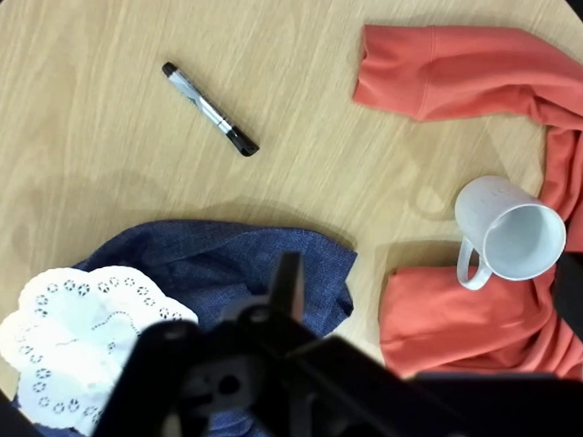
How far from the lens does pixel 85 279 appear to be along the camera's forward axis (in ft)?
1.927

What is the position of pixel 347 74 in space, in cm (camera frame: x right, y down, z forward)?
(6.6, -17.0, 55.3)

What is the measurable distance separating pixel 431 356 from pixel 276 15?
47.3 centimetres

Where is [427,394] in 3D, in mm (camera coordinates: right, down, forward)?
(23, 30, 78)

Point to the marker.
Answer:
(208, 108)

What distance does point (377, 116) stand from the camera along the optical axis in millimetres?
570

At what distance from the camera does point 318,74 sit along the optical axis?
1.817 ft

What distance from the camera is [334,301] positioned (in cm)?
65.4

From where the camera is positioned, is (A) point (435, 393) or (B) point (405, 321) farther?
(B) point (405, 321)

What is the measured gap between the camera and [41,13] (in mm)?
547

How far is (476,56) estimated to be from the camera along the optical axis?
514mm

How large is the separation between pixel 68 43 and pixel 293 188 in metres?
0.302

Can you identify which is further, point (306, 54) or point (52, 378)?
point (52, 378)

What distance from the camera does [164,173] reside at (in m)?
0.606

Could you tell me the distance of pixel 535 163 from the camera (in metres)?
0.584

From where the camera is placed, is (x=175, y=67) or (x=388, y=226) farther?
(x=388, y=226)

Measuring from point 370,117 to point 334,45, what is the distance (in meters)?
0.093

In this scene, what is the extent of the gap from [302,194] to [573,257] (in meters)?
0.478
